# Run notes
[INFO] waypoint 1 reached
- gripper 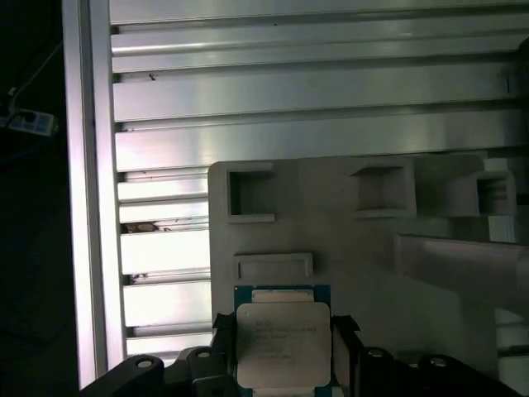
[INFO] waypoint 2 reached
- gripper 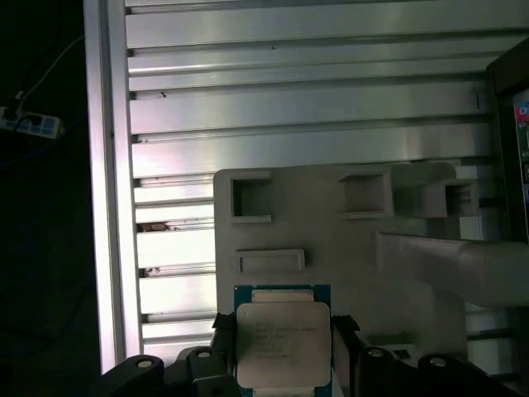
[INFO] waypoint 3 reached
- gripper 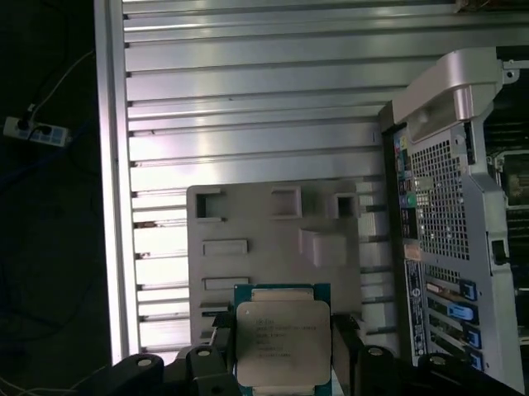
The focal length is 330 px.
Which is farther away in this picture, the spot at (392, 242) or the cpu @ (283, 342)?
The spot at (392, 242) is farther.
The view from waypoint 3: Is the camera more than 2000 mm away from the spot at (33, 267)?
no
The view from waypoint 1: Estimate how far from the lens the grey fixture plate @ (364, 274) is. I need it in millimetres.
Maybe 249 mm.
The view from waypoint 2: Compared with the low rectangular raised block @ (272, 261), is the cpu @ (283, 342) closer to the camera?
yes
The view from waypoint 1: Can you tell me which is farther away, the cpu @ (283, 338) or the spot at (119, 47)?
That's the spot at (119, 47).
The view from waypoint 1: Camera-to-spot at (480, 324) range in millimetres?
That's 251 mm.
